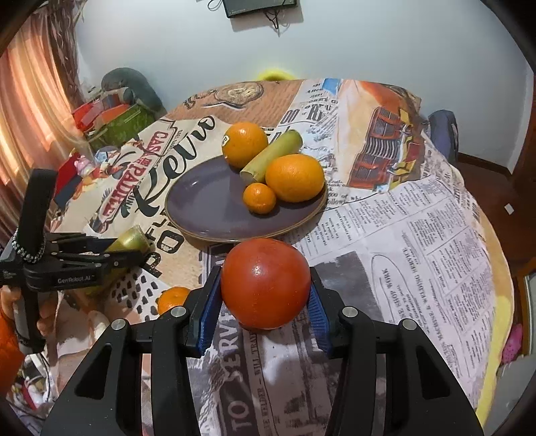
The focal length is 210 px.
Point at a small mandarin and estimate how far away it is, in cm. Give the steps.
Pixel: (260, 198)
Opposite edges: (246, 187), (271, 210)
Size in the image = √((271 − 246)² + (210 − 187)²) = 34 px
Actual size ≈ 3.5 cm
Depth = focal length × actual size / size in the image = 210 × 3.5 / 34 = 21.6 cm
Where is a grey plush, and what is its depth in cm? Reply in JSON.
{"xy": [144, 91], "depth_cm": 111.1}
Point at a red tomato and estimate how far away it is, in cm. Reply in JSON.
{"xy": [265, 282], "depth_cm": 9.1}
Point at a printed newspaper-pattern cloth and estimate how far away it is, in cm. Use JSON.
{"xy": [419, 235], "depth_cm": 16.7}
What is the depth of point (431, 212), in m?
0.18
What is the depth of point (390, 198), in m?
0.20
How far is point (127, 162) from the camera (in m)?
0.37
